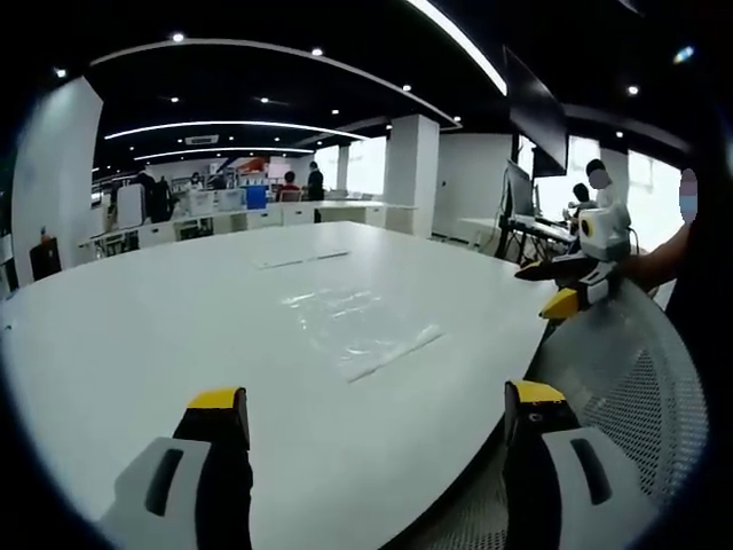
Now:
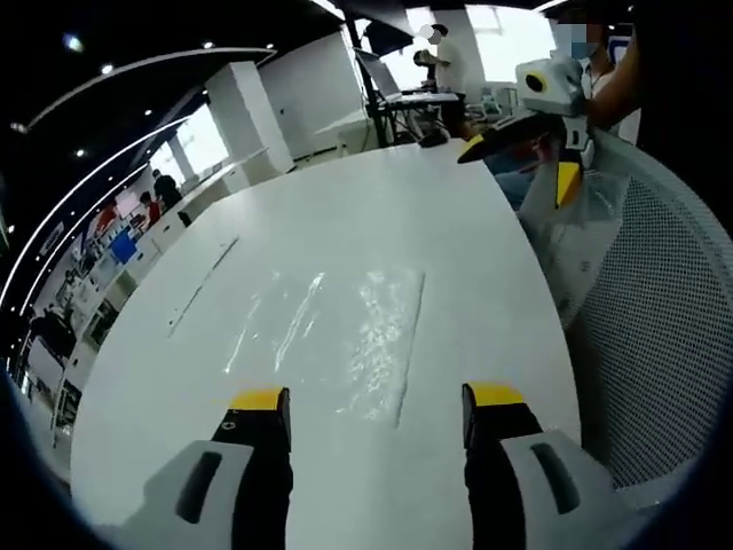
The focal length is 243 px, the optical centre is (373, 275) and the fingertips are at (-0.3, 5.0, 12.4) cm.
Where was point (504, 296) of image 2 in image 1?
[480, 371]
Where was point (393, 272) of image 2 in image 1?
[425, 321]
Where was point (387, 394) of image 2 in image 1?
[360, 363]
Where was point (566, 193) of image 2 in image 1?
[552, 307]
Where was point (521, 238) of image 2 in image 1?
[529, 352]
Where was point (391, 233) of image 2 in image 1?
[445, 304]
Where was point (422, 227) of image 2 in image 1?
[467, 312]
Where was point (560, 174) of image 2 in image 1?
[557, 295]
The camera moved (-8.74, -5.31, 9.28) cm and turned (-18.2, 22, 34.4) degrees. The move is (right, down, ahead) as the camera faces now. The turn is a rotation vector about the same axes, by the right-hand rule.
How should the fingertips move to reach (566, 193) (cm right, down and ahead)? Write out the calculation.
Same point in image 1: (552, 307)
Lens distortion: too large to triangulate
Estimated depth ≈ 14.7 cm
Right of the camera ≈ 16.3 cm
Down from the camera ≈ -6.9 cm
Offset = (right, down, depth) - fingertips = (16.3, -6.9, 14.7) - (-0.3, 5.0, 12.4) = (16.6, -11.9, 2.3) cm
Is that point where the fingertips would close? no
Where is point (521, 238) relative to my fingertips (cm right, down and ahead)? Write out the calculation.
Same point in image 1: (529, 352)
Lens distortion: too large to triangulate
Estimated depth ≈ 26.9 cm
Right of the camera ≈ 19.2 cm
Down from the camera ≈ -4.7 cm
Offset = (right, down, depth) - fingertips = (19.2, -4.7, 26.9) - (-0.3, 5.0, 12.4) = (19.5, -9.7, 14.5) cm
Is that point where the fingertips would close? no
